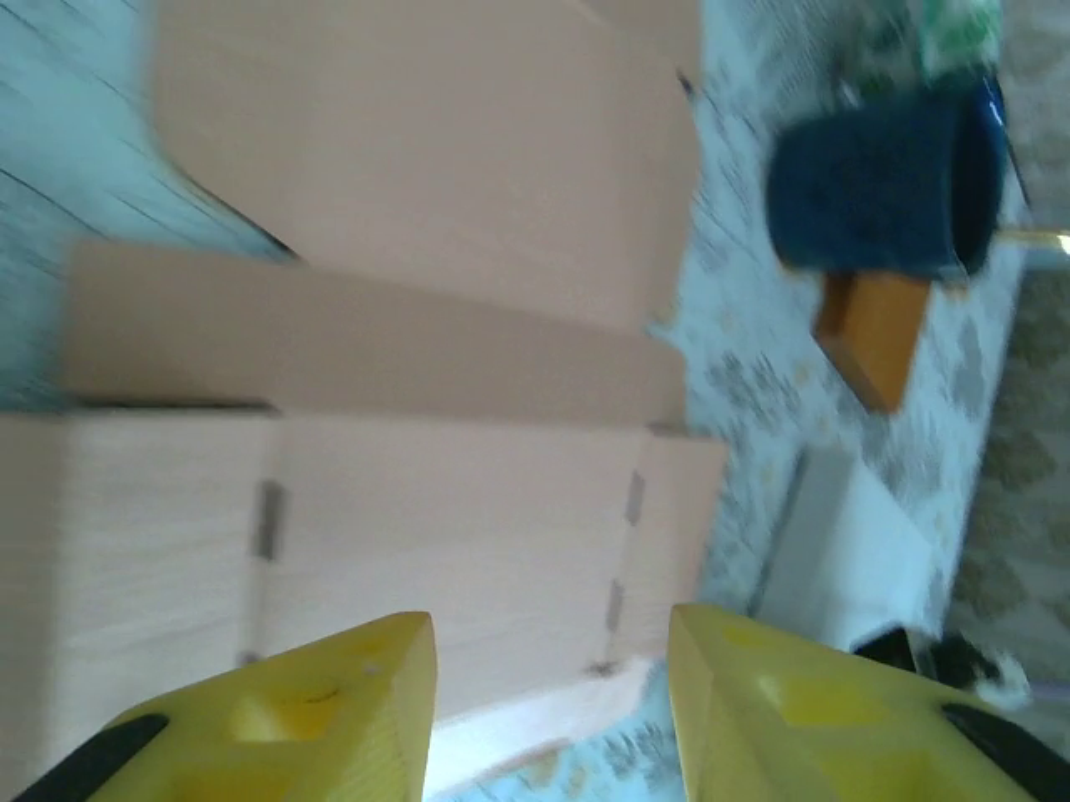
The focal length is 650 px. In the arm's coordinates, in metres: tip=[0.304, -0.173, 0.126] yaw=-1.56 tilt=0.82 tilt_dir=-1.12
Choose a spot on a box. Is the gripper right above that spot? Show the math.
Box: at (489, 466)
Going straight down, the gripper lands at: (257, 493)
Error right in the image ≈ 0.079 m
Error up in the image ≈ -0.007 m (measured parallel to the ground, though from here the point appears above the landing spot)
Image right, in the arm's axes = (cos(yaw), sin(yaw)) = (cos(-1.56), sin(-1.56)) = (0.011, -1.000)
Image up, in the arm's axes = (-sin(yaw), cos(yaw)) = (1.000, 0.011)
Move = error right × image right + error up × image up = 0.079 × (0.011, -1.000) + (-0.007) × (1.000, 0.011) = (-0.006, -0.079) m
New position = tip + move = (0.304, -0.173) + (-0.006, -0.079) = (0.298, -0.252) m
Distance to move = √((-0.006)² + (-0.079)²) = 0.079 m
Lined up (within 0.02 m)? 0.079 ≥ 0.02, so no
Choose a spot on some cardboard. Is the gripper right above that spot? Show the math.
Cardboard: at (495, 151)
Going straight down, the gripper lands at: (257, 493)
Error right in the image ≈ 0.083 m
Error up in the image ≈ 0.100 m
Image right, in the arm's axes = (cos(yaw), sin(yaw)) = (cos(-1.56), sin(-1.56)) = (0.011, -1.000)
Image up, in the arm's axes = (-sin(yaw), cos(yaw)) = (1.000, 0.011)
Move = error right × image right + error up × image up = 0.083 × (0.011, -1.000) + 0.100 × (1.000, 0.011) = (0.101, -0.082) m
New position = tip + move = (0.304, -0.173) + (0.101, -0.082) = (0.405, -0.255) m
Distance to move = √(0.101² + (-0.082)²) = 0.130 m
Lined up (within 0.02 m)? 0.130 ≥ 0.02, so no
